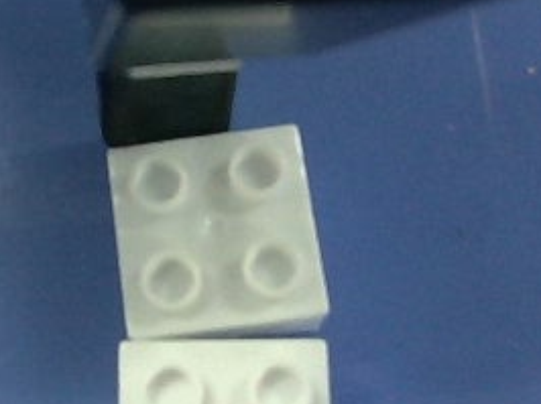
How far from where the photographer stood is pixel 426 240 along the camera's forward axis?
17.1 cm

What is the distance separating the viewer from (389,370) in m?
0.165

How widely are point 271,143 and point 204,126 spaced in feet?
0.037

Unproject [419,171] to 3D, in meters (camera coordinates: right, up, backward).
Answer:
(0.027, 0.006, -0.175)

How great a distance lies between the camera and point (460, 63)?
0.181m

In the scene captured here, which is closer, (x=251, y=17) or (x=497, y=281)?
(x=251, y=17)

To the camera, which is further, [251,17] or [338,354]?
[338,354]

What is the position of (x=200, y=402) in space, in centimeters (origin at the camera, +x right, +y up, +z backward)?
(-1.0, -3.0, -14.0)

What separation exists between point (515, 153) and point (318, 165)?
0.116ft

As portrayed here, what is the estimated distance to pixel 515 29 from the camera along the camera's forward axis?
0.601 ft

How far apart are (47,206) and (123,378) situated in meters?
0.043

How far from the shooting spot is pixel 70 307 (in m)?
0.166

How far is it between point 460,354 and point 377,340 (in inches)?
0.56

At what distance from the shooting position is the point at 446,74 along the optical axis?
0.591 feet

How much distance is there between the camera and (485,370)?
0.166 m

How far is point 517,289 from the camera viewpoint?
0.557 ft

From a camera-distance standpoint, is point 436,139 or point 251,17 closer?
point 251,17

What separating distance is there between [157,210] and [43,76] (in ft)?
0.149

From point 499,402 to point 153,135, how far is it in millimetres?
74

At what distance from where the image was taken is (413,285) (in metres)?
0.169

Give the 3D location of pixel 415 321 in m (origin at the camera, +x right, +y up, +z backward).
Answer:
(0.025, -0.021, -0.168)
